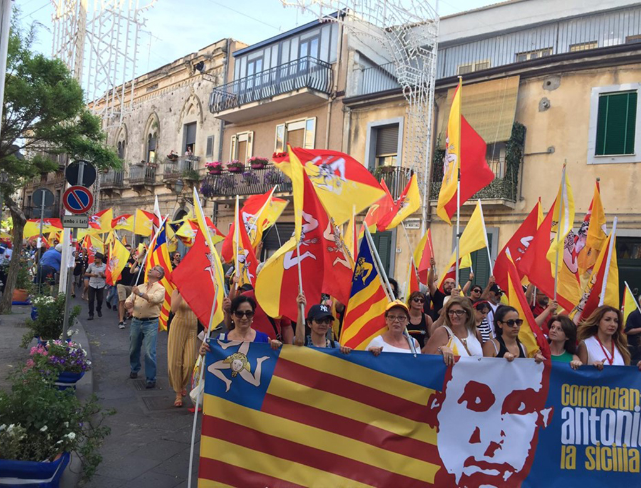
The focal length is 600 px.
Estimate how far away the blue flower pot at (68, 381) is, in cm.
673.8
